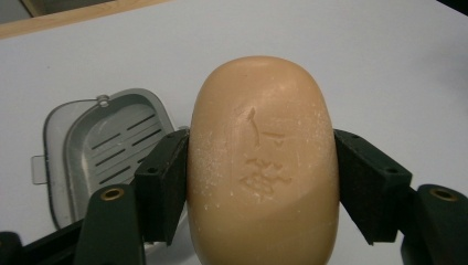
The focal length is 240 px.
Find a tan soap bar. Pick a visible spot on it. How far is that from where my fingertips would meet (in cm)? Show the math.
Where the fingertips would meet: pixel (254, 148), depth ~ 11.4 cm
Tan soap bar: pixel (262, 180), depth ~ 7.2 cm
Ahead = object depth - fingertip depth = 7.2 - 11.4 = -4.2 cm
Right of the fingertips ~ -0.1 cm
Down from the fingertips ~ 0.7 cm
Total distance = sqrt(ahead**2 + right**2 + down**2) = sqrt((-4.2)**2 + (-0.1)**2 + 0.7**2) = 4.3 cm
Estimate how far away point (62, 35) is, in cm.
31.2
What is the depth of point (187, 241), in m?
0.184
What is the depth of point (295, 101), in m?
0.082
